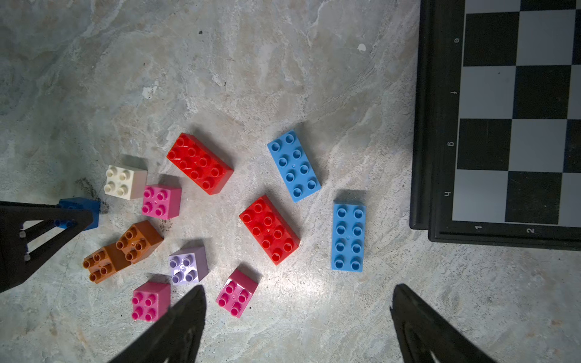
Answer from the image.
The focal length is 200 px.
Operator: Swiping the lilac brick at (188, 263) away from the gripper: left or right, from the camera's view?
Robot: left
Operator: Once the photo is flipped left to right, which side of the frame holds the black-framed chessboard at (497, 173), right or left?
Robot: left
